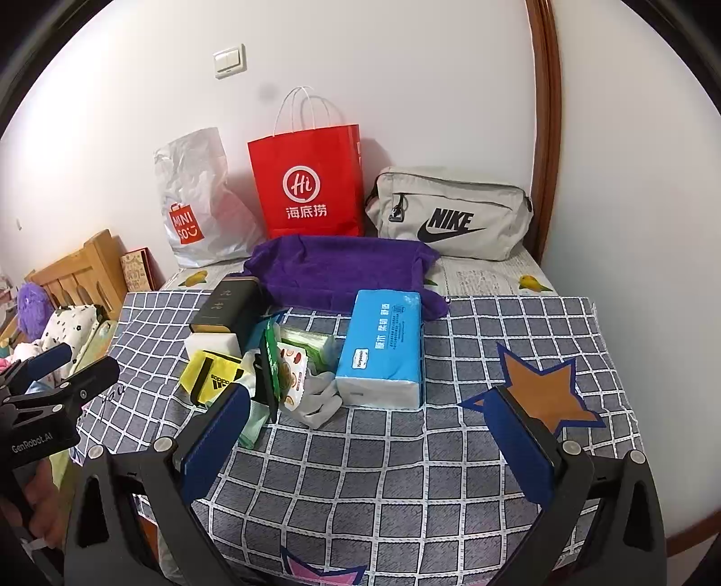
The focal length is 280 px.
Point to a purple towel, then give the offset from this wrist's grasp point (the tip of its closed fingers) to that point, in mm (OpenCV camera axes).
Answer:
(338,268), offset (-56, -112, 418)

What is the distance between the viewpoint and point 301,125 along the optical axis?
56.8cm

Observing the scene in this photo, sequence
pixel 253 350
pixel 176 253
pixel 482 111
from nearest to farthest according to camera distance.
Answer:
pixel 253 350
pixel 482 111
pixel 176 253

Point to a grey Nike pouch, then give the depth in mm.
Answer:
(451, 214), 526 mm

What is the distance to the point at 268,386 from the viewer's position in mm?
279

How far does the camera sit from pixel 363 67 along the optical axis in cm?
47.6

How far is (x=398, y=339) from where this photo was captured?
310mm

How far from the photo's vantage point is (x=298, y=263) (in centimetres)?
56.9

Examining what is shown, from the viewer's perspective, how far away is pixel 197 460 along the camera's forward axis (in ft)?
0.200

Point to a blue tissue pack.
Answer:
[383, 347]

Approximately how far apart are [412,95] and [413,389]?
25.17 inches

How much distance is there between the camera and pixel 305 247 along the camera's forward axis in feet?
1.992

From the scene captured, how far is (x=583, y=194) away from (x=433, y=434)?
615mm

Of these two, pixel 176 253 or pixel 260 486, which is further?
pixel 176 253

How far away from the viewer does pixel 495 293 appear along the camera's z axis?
0.465 meters

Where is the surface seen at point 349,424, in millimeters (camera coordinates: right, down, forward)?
(-19, 130, 288)

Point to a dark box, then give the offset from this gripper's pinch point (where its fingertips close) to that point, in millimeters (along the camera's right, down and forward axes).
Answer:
(228,309), offset (-202, -33, 242)

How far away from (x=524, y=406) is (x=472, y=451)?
9.4 centimetres

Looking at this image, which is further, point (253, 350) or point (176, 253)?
point (176, 253)

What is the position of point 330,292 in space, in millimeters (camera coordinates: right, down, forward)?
(-55, -21, 426)

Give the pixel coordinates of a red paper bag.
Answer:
(309, 180)

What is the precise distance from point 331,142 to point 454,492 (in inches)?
23.43
